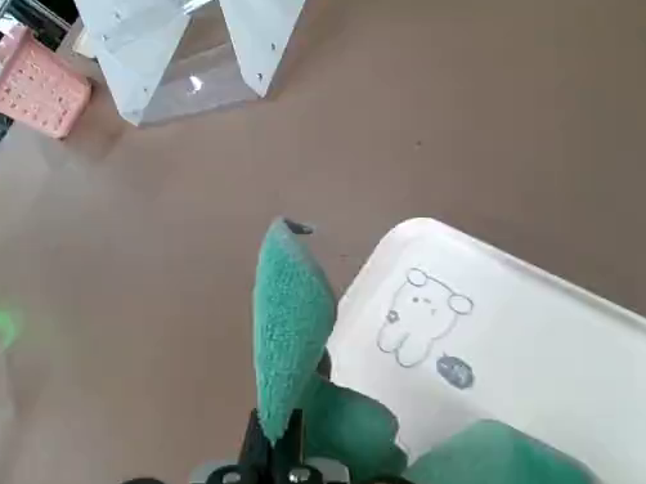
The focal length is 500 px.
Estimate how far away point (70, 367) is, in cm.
66.4
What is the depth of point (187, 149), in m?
0.698
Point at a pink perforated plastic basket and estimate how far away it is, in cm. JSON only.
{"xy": [26, 83], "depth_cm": 102.4}
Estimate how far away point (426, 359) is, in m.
0.330
